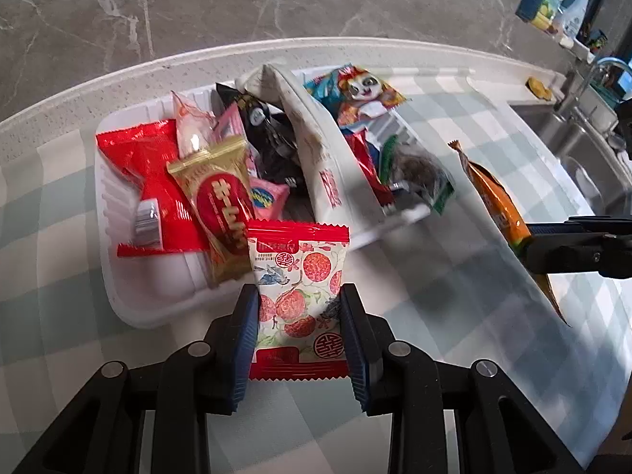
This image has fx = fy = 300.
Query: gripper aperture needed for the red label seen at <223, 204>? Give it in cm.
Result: A grasp on the red label seen at <223, 204> requires a jaw opening of about 3.1 centimetres.
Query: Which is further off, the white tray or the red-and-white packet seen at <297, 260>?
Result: In this photo, of the white tray and the red-and-white packet seen at <297, 260>, the more distant one is the white tray.
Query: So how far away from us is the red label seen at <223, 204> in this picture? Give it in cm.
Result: The camera is separated from the red label seen at <223, 204> by 16.7 centimetres.
